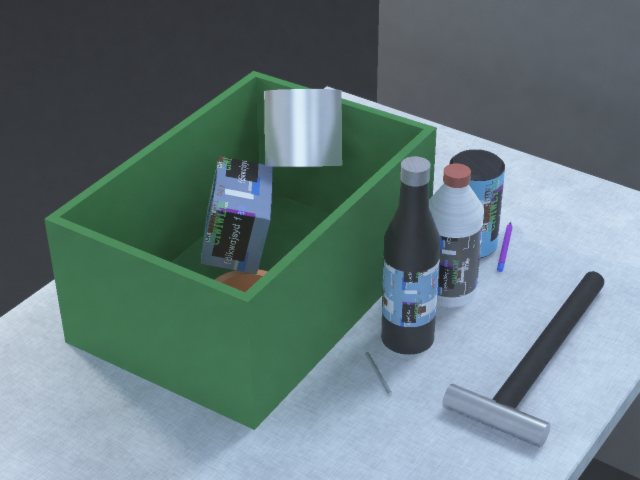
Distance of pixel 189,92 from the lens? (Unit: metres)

About 3.2 m.

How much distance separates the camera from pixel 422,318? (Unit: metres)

About 1.3 m.

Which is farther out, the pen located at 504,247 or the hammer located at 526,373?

The pen.

